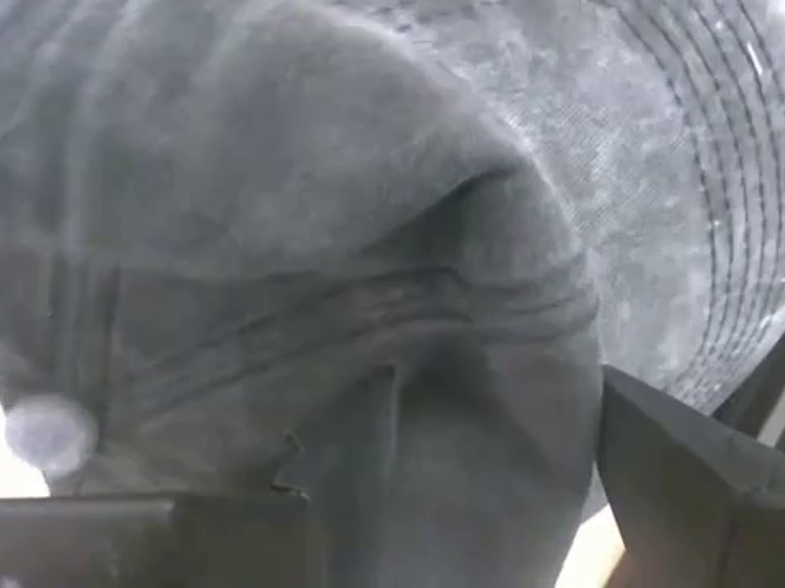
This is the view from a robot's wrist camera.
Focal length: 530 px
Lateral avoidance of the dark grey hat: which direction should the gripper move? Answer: Right.
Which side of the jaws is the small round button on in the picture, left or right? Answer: Left.
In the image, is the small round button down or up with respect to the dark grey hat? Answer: Down.
